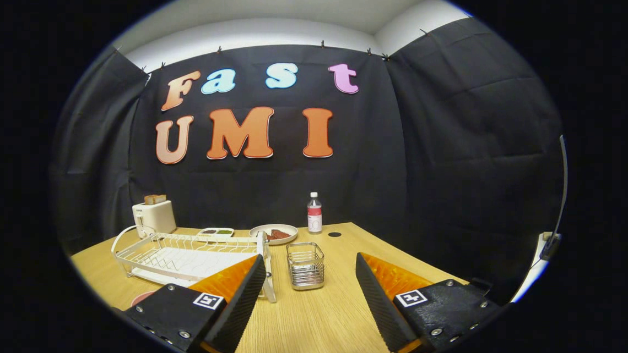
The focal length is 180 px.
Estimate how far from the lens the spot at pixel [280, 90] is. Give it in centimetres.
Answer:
Somewhere near 85.0 cm.
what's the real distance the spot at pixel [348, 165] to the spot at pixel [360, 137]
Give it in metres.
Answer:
That's roughly 0.187 m.
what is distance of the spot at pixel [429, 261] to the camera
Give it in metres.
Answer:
The camera is 0.696 m from the spot at pixel [429, 261].
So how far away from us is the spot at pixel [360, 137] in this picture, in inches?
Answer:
Roughly 36.1 in from the viewpoint.
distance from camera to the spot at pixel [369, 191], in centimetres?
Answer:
I'd estimate 91.8 cm.
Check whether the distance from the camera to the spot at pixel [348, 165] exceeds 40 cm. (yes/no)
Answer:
yes
